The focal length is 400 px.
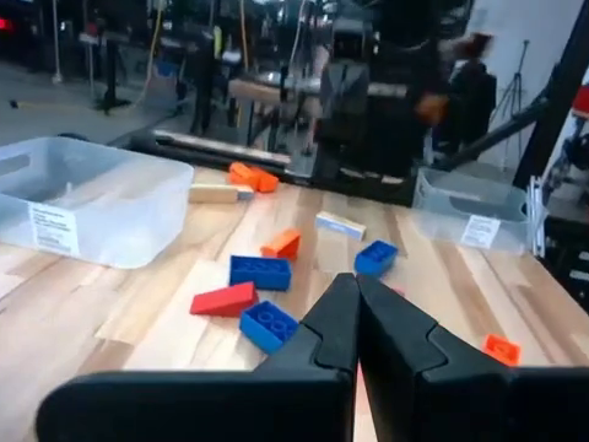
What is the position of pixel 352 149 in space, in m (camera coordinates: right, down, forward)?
(0.107, -0.131, 0.724)

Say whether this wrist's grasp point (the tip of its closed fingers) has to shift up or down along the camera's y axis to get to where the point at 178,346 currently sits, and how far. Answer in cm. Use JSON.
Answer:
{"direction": "down", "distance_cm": 8.4}

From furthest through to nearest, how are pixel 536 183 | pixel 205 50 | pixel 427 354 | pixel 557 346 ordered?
1. pixel 205 50
2. pixel 536 183
3. pixel 557 346
4. pixel 427 354

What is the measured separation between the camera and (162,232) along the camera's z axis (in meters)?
0.458

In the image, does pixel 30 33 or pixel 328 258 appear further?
pixel 30 33

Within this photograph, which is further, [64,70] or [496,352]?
[64,70]

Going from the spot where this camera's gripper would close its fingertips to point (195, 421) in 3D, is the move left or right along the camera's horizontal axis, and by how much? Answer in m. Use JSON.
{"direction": "left", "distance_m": 0.025}

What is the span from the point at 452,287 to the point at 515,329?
0.088 metres

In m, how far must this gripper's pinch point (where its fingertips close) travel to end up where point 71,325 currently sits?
0.310

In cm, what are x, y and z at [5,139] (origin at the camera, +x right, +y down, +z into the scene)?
(-210.1, -59.3, 298.9)

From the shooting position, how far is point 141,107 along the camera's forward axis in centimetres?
455.7

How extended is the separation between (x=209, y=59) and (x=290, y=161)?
3213 mm

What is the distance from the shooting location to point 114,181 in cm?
53.4

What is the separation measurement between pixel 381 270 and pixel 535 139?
422 millimetres

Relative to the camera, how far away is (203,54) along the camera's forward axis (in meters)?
3.633

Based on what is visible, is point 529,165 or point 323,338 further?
point 529,165

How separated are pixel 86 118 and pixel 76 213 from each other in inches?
157.39

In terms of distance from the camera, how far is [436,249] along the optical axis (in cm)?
59.2

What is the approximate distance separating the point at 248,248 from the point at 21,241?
23.9 centimetres

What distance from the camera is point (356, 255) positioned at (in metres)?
0.491

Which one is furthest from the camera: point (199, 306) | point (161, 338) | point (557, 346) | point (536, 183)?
point (536, 183)

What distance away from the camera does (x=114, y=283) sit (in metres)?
0.398

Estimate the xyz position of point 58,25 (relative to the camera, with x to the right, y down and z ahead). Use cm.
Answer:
(-239.3, -198.5, 414.9)

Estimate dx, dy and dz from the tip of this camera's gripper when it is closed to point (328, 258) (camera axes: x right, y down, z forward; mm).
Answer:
(28, 28, 405)

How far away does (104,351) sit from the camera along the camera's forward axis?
12.46 inches

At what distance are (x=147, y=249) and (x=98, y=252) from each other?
4.6 centimetres

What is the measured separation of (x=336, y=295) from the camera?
8.9 cm
